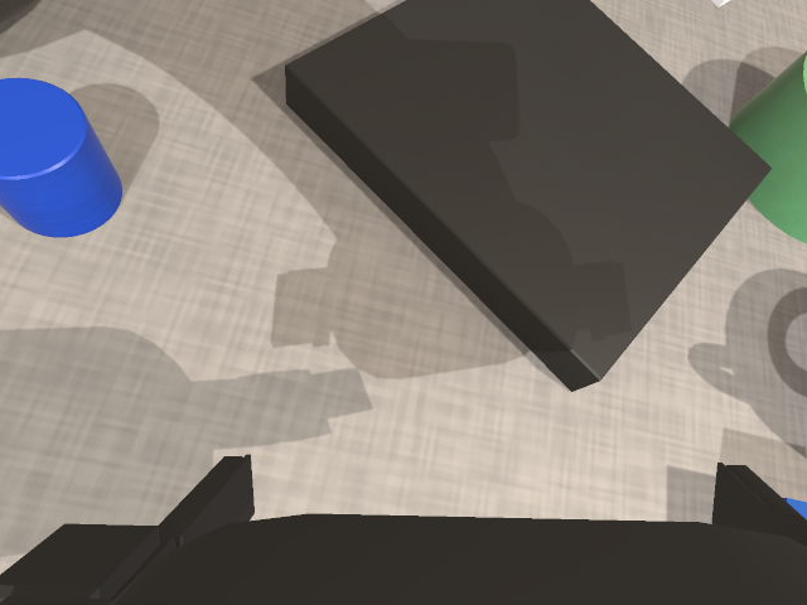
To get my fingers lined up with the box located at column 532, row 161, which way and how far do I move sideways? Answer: Roughly 0.025 m to the right.
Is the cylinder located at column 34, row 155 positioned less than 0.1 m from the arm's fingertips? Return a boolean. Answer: false
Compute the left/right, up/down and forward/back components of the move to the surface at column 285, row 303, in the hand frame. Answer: The move is 0.069 m to the left, 0.022 m up and 0.091 m forward.
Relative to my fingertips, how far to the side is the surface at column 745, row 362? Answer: Maybe 0.126 m to the right.
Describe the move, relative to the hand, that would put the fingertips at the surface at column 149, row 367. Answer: Move 0.109 m to the left, 0.004 m up and 0.067 m forward.
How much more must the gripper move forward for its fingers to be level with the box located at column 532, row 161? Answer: 0.127 m along the approach axis.
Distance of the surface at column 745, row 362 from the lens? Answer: 0.239 m, roughly.
